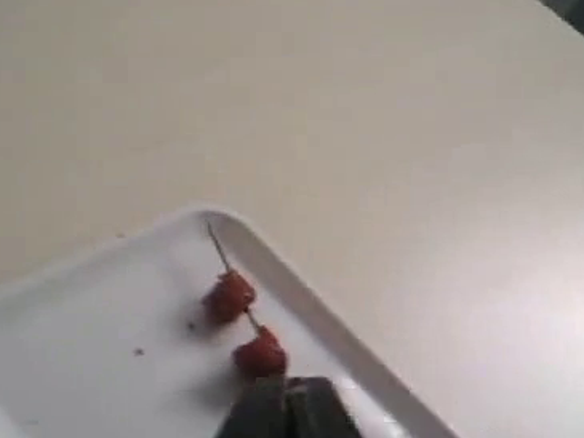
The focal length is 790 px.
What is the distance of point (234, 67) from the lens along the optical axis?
56.3 centimetres

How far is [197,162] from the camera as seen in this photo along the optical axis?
48.0cm

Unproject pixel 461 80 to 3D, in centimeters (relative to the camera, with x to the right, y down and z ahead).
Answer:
(14.8, -12.1, 69.3)

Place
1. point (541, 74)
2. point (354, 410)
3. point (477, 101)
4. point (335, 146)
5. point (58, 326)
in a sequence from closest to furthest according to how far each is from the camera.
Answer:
point (58, 326) < point (354, 410) < point (335, 146) < point (477, 101) < point (541, 74)

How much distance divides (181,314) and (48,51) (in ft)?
0.658

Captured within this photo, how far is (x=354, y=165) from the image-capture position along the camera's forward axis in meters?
0.544

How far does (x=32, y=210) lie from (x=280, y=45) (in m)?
0.273

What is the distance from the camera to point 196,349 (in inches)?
15.26

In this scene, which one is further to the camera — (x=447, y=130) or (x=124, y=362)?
(x=447, y=130)

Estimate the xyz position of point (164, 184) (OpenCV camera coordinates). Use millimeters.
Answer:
(-74, -20, 455)

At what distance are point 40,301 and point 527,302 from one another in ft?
1.024

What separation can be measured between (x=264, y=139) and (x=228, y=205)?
0.245 feet

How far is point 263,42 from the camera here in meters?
0.601

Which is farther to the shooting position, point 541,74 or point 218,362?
point 541,74

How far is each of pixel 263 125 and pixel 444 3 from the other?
0.339m

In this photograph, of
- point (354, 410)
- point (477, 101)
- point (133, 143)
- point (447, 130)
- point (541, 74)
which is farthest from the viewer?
point (541, 74)

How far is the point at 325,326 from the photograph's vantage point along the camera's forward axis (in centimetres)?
42.6

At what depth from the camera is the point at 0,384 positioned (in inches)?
13.20

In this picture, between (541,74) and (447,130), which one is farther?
(541,74)

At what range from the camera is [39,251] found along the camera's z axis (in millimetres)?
389

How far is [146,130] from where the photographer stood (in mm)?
480

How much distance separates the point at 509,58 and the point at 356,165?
0.297m

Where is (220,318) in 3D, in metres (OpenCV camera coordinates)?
(-0.037, 0.051, 0.401)
